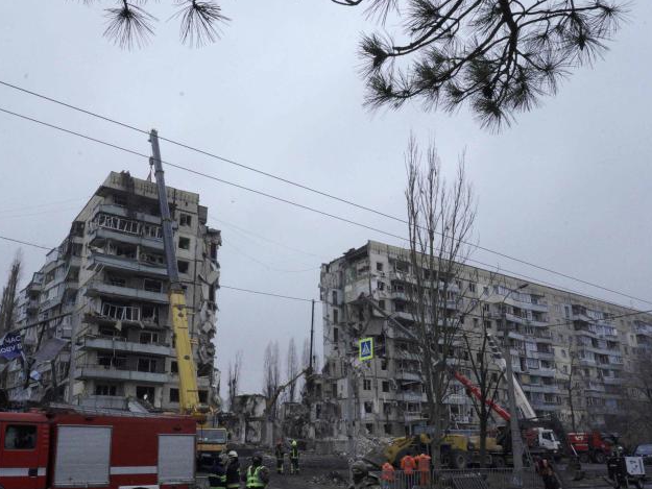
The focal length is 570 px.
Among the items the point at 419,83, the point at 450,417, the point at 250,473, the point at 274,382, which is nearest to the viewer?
the point at 419,83

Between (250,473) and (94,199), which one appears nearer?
(250,473)

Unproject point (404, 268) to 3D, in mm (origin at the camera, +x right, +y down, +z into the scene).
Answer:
(5448, 1765, 40653)

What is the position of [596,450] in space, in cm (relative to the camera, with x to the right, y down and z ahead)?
(1966, 1517, 4223)

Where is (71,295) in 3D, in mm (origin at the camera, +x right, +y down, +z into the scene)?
(-24758, 4996, 53735)

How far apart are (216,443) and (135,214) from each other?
32.1 meters

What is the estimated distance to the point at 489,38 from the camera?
559cm

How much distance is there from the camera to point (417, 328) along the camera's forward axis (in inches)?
1039

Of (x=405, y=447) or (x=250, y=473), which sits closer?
(x=250, y=473)

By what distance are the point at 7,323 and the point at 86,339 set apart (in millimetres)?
7429

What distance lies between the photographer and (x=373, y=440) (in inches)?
1876

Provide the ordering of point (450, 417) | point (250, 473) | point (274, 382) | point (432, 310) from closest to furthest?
point (250, 473)
point (432, 310)
point (450, 417)
point (274, 382)

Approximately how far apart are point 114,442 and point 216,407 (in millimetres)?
40976

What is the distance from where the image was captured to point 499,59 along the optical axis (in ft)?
19.3

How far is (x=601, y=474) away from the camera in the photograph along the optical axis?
3186 cm

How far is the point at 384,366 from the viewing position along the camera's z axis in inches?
2419

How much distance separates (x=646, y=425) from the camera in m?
62.5

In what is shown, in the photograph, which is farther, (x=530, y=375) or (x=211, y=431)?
(x=530, y=375)

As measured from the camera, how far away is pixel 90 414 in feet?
43.6

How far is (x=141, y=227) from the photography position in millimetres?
53267

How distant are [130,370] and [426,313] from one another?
30348 mm

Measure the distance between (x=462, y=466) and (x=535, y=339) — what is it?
174ft

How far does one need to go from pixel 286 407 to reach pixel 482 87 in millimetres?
63993
